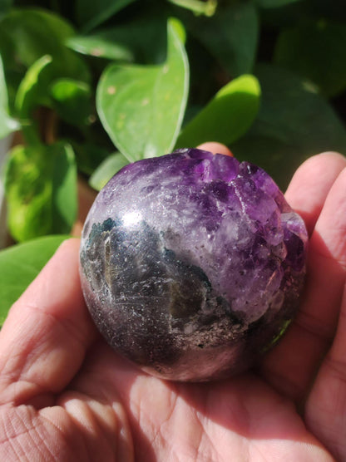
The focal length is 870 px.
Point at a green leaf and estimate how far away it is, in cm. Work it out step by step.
Position in the image: (145, 102)
Opposite edges: (121, 152), (173, 22)
Size in the image = √((173 − 121)² + (152 − 22)²) = 140 px
True size ≈ 4.7 cm
Distance = focal length × true size / size in the image = 870 × 4.7 / 140 = 29.2 cm
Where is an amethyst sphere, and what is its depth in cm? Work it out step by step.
Position in the image: (192, 263)
Opposite edges: (182, 150), (202, 380)
Size in the image = √((202 − 182)² + (380 − 150)²) = 231 px
True size ≈ 6.5 cm
Distance = focal length × true size / size in the image = 870 × 6.5 / 231 = 24.5 cm
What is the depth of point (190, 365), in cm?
25.2
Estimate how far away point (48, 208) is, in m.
0.341
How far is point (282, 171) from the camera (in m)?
0.327
